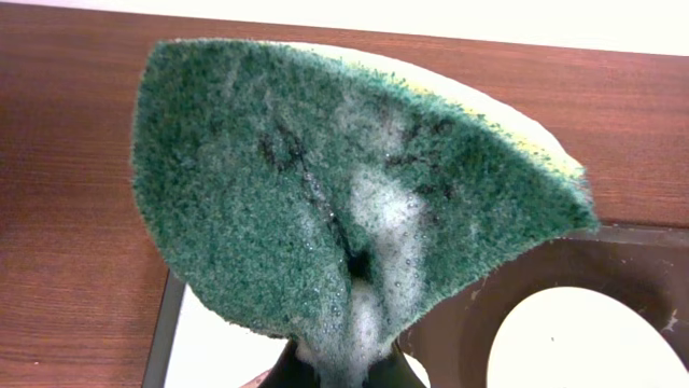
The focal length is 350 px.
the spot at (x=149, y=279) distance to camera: 32.3 cm
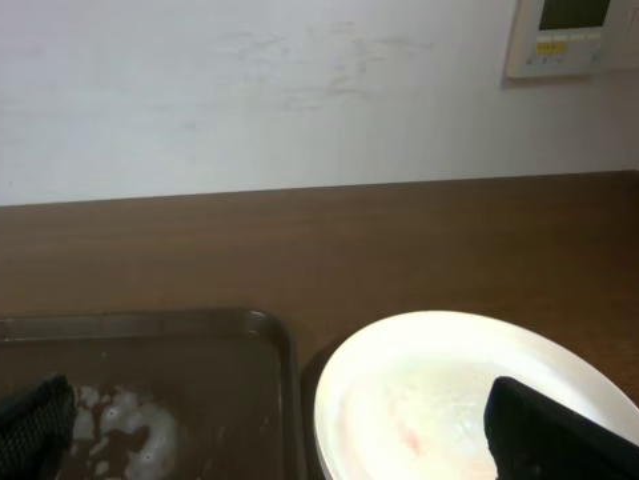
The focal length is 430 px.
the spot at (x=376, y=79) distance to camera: 58.6 cm
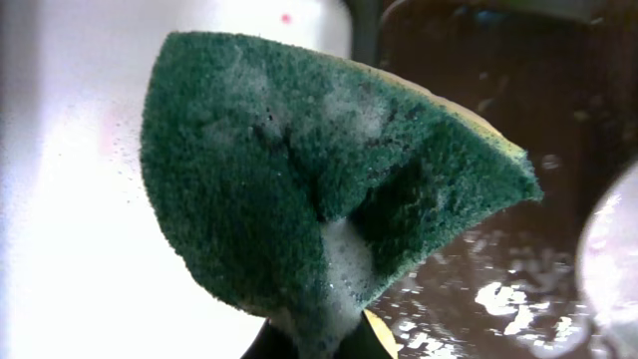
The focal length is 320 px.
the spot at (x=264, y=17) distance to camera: 17.6 cm
